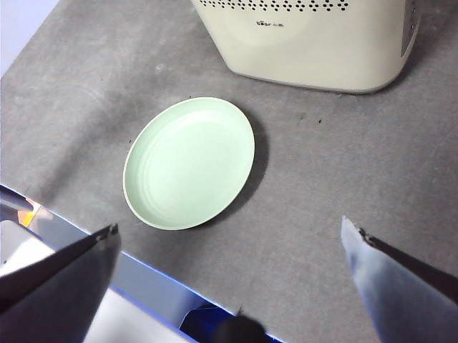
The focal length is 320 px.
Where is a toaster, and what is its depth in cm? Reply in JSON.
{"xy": [340, 46], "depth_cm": 33.2}
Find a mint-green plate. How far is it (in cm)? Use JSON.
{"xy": [189, 160], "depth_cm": 45.5}
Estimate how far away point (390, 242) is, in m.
0.327
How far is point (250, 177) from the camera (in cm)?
41.4
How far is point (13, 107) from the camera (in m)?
0.688
